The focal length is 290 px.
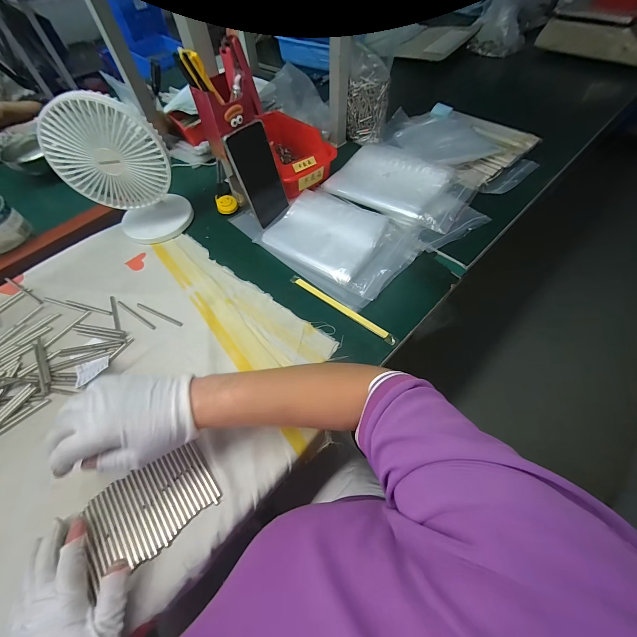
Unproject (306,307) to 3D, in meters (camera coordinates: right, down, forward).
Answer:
(-0.019, -0.017, 0.460)

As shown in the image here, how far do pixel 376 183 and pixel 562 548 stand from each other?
58.8 cm

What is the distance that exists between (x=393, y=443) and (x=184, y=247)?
19.42 inches

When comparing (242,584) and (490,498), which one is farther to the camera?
(242,584)

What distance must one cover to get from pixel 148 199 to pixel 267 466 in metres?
0.472

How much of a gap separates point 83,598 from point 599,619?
0.388m

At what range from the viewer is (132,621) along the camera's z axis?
0.283 m

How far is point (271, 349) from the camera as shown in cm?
42.6

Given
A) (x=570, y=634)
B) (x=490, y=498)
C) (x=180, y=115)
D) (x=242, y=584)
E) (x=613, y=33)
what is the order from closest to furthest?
(x=570, y=634) → (x=490, y=498) → (x=242, y=584) → (x=180, y=115) → (x=613, y=33)

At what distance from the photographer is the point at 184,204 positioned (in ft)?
1.899

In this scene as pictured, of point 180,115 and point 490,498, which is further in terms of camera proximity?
point 180,115

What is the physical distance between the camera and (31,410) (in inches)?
15.76

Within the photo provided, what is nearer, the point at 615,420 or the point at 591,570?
the point at 591,570

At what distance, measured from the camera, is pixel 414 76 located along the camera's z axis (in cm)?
111.6

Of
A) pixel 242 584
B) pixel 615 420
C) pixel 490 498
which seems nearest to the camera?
pixel 490 498

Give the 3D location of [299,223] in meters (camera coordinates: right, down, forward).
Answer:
(-0.036, -0.175, 0.534)

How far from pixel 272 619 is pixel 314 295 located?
0.365 meters

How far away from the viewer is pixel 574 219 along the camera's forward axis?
4.951 feet

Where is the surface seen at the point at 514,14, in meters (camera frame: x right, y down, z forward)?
(0.648, -1.005, 0.959)

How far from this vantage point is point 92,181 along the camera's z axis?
46.7 cm

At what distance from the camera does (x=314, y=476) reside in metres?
0.573

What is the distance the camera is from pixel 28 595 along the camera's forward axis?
27.5 centimetres

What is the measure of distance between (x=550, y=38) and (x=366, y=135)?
0.802 metres
